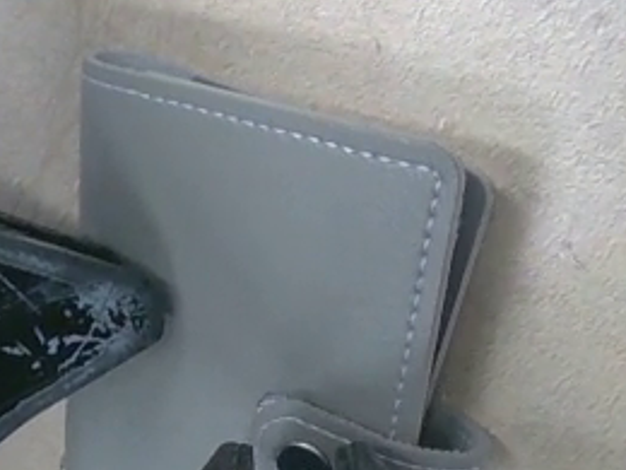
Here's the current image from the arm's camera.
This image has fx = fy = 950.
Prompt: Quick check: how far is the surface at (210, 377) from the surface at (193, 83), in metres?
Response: 0.050 m

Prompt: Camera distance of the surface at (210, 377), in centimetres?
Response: 16.6 cm

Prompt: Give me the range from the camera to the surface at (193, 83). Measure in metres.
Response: 0.158 m

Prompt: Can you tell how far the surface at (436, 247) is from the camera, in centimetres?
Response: 13.7 cm

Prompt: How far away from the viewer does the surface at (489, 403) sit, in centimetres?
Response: 15.8 cm

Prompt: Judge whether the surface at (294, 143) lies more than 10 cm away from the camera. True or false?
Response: true

